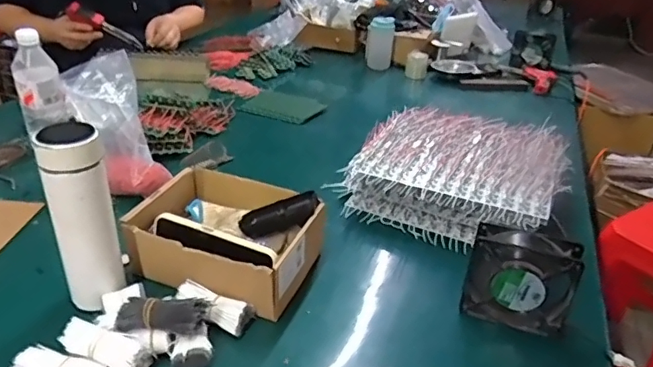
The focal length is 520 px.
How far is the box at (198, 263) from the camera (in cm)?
71.0
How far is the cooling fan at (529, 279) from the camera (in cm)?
63.0
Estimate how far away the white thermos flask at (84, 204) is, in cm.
59.9
